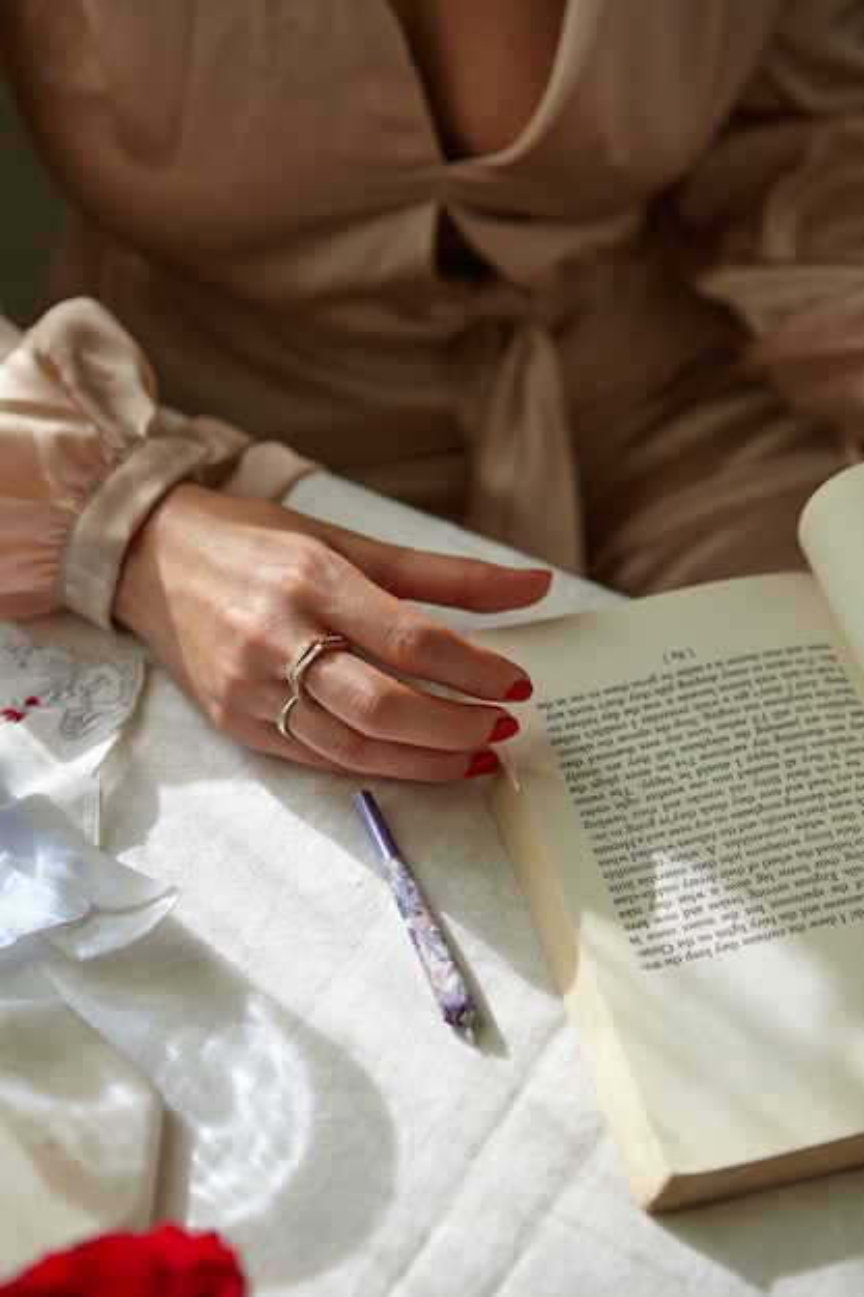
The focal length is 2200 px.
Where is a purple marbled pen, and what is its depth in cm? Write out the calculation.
Position in the image: (417, 920)
Opposite edges: (359, 792), (469, 1030)
Size in the image = √((469 - 359)² + (1030 - 792)²) = 262 px
Physical size ≈ 10.0 cm
Depth = focal length × physical size / size in the image = 2200 × 10.0 / 262 = 84.0 cm
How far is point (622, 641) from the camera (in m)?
0.923
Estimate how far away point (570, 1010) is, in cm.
82.7
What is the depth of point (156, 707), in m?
0.937
